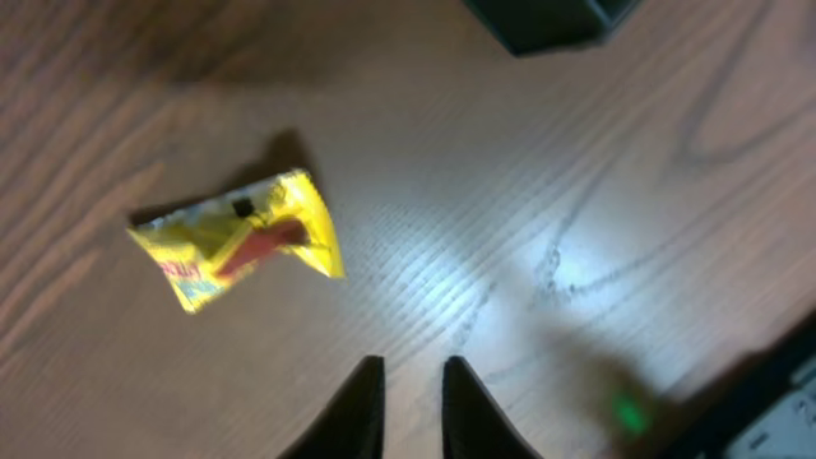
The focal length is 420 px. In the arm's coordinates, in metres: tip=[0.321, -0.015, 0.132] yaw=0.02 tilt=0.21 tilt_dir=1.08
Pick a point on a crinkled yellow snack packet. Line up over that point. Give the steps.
Crinkled yellow snack packet: at (208, 242)
Where the gripper would land: (383, 223)
Error right in the picture ≈ -0.084 m
Error up in the picture ≈ 0.000 m
Picture right, in the arm's axes = (cos(yaw), sin(yaw)) = (cos(0.02), sin(0.02)) = (1.000, 0.020)
Picture up, in the arm's axes = (-sin(yaw), cos(yaw)) = (-0.020, 1.000)
Move = error right · picture right + error up · picture up = -0.084 · (1.000, 0.020) + 0.000 · (-0.020, 1.000) = (-0.084, -0.002) m
Goal = tip + move = (0.321, -0.015) + (-0.084, -0.002) = (0.237, -0.017) m
Length of the move = √((-0.084)² + (-0.002)²) = 0.084 m
Lined up to begin with (within 0.02 m)? 0.084 ≥ 0.02, so no
